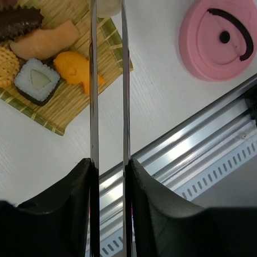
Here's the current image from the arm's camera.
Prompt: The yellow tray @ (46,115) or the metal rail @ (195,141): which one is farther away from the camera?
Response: The metal rail.

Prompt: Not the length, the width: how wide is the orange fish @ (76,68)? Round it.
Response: 4 cm.

